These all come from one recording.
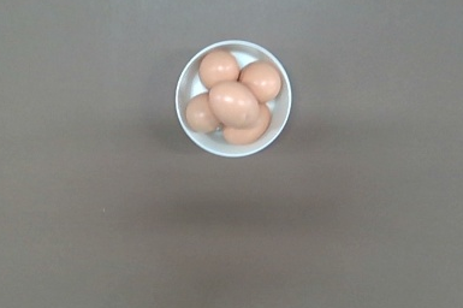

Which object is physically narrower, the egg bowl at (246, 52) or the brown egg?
the brown egg
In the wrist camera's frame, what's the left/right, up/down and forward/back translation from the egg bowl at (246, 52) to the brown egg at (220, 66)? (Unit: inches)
1.1 inches to the left, 0.8 inches down, 0.8 inches back
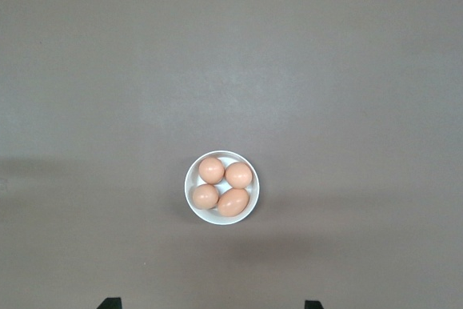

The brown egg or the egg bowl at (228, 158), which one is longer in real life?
the egg bowl
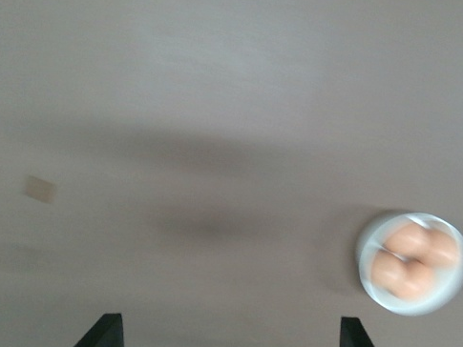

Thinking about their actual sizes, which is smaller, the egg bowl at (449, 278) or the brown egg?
the brown egg
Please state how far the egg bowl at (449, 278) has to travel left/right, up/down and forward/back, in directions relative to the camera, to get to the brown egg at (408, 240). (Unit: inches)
2.4 inches to the left, 1.9 inches up, 1.3 inches back
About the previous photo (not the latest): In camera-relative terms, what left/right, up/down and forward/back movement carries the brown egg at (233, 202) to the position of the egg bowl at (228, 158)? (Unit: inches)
0.3 inches to the left, 2.8 inches up, 0.6 inches forward
